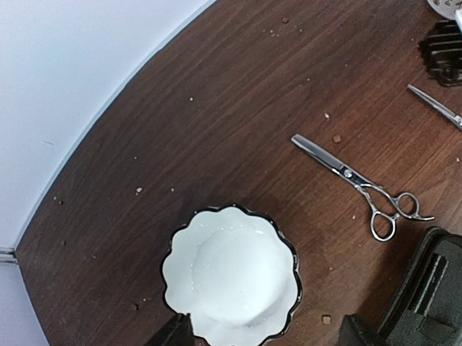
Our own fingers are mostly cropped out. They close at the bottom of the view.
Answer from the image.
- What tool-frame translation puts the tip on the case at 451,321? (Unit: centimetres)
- 17.6 centimeters to the right, then 11.3 centimeters down, then 6.8 centimeters forward
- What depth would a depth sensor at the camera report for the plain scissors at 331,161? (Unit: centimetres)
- 27.9 centimeters
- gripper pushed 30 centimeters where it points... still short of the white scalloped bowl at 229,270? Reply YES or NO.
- NO
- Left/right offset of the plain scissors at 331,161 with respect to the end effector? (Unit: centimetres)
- 6.6 centimeters to the right
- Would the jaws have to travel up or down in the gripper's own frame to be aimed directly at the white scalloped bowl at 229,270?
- down
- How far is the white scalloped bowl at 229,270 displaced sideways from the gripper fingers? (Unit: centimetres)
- 3.8 centimeters to the left
